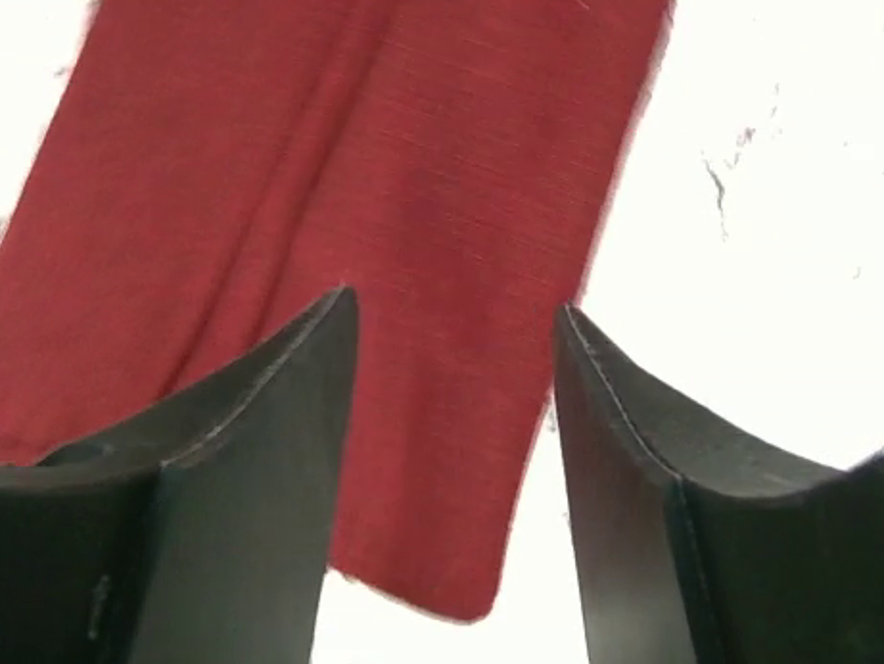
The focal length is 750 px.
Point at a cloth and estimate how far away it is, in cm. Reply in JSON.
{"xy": [363, 68], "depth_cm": 22.7}
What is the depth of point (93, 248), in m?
0.228
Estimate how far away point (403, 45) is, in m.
0.227
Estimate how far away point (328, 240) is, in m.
0.228
